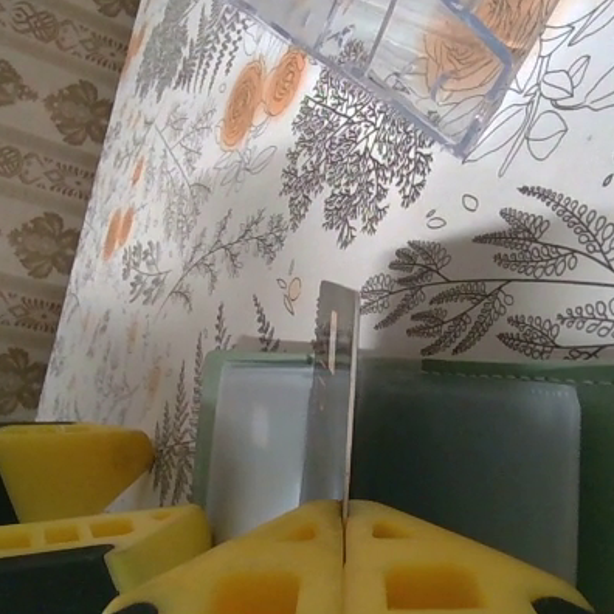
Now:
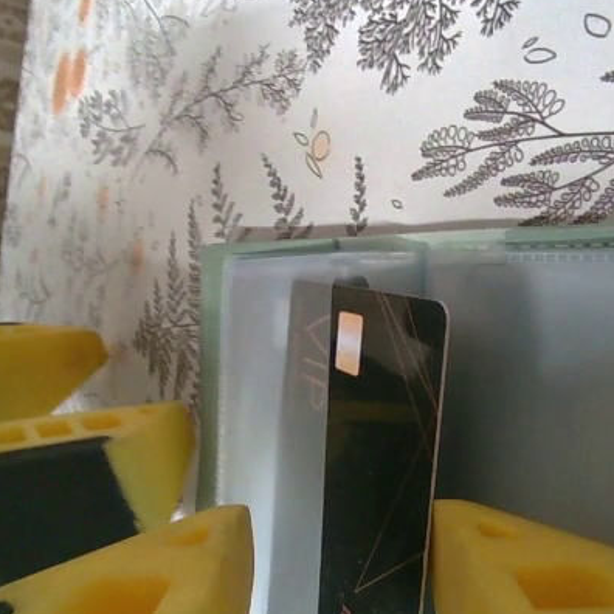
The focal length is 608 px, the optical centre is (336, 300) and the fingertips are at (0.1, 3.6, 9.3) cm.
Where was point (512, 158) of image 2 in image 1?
[418, 299]
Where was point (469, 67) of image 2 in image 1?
[393, 230]
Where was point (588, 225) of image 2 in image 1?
[464, 352]
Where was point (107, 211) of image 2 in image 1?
[135, 343]
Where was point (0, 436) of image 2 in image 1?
[5, 541]
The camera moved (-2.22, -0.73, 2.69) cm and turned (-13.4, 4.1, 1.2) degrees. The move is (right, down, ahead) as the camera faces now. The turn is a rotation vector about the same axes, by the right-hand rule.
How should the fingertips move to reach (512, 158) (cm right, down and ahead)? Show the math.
Same point in image 1: (418, 299)
Lens distortion: small
With the camera's turn undone = (418, 299) rotated by (13.4, -4.1, -1.2) degrees = (374, 153)
Disparity in x = 374 − 512 = -138 px
Pixels from centre = 374 − 336 = 38 px
Depth = (focal length × move right − pixels from centre × move ahead) / disparity = (608 × (-2.22) − 38 × 2.69) / (-138) = (-1349.76 − 102.22) / (-138) = -1451.98 / (-138) = 10.5 cm
Right of the camera = (x − centre x) × depth / focal length = (512 − 336) × 10.5 / 608 = 3.0 cm
Down from the camera = (y − centre y) × depth / focal length = (158 − 300) × 10.5 / 608 = -2.5 cm
Offset = (right, down, depth) − fingertips = (3.0, -2.5, 10.5) − (0.1, 3.6, 9.3) = (2.9, -6.1, 1.2) cm
Between the fingers? no
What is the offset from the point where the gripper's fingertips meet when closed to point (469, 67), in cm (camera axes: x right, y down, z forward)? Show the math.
Same point in image 1: (393, 230)
Lens distortion: small
With the camera's turn undone = (393, 230) rotated by (13.4, -4.1, -1.2) degrees = (348, 79)
Disparity in x = 348 − 469 = -121 px
Pixels from centre = 348 − 336 = 12 px
Depth = (focal length × move right − pixels from centre × move ahead) / disparity = (608 × (-2.22) − 12 × 2.69) / (-121) = (-1349.76 − 32.28) / (-121) = -1382.04 / (-121) = 11.4 cm
Right of the camera = (x − centre x) × depth / focal length = (469 − 336) × 11.4 / 608 = 2.5 cm
Down from the camera = (y − centre y) × depth / focal length = (67 − 300) × 11.4 / 608 = -4.4 cm
Offset = (right, down, depth) − fingertips = (2.5, -4.4, 11.4) − (0.1, 3.6, 9.3) = (2.4, -8.0, 2.1) cm
Between the fingers? no
